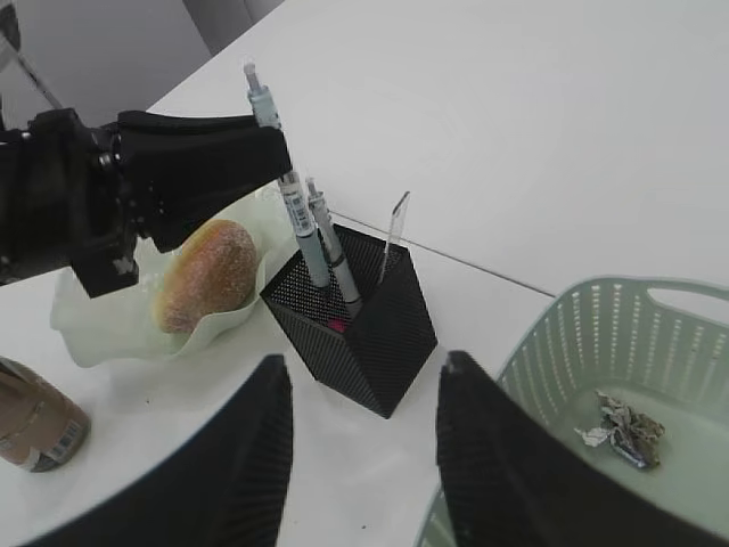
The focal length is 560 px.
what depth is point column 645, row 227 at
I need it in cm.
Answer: 44.4
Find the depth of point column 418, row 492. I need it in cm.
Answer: 35.5
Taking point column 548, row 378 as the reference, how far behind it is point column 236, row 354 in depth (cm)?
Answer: 13.6
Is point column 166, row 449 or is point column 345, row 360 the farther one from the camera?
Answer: point column 166, row 449
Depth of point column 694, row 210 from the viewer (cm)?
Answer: 44.1
